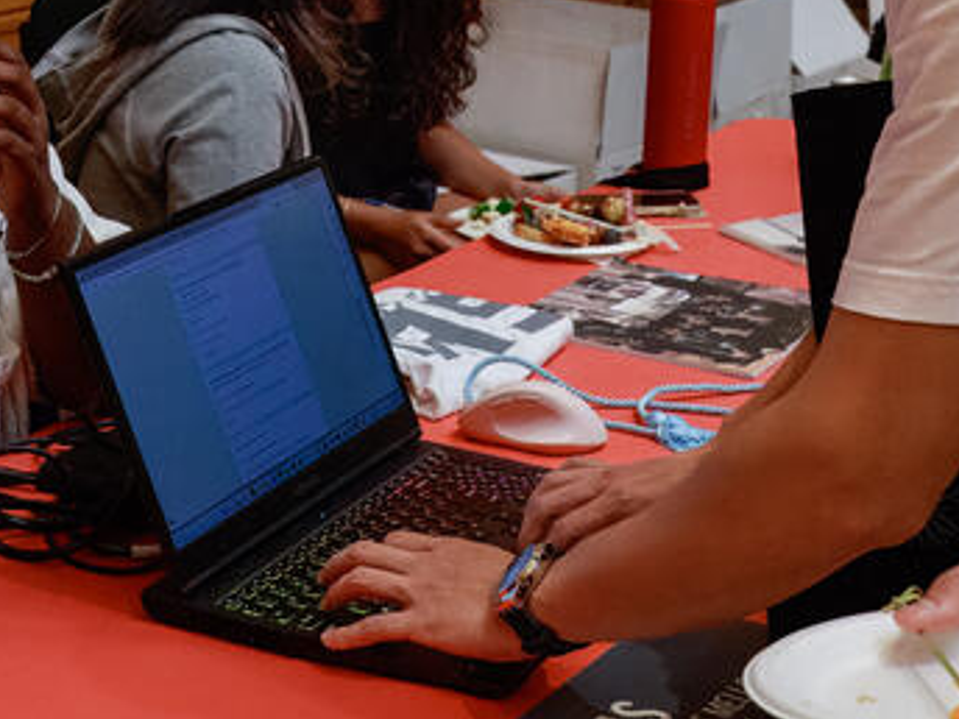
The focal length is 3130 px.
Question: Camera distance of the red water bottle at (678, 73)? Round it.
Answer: 334 centimetres

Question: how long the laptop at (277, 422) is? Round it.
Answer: 37 centimetres

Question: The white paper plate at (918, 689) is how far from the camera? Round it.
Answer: 174 centimetres

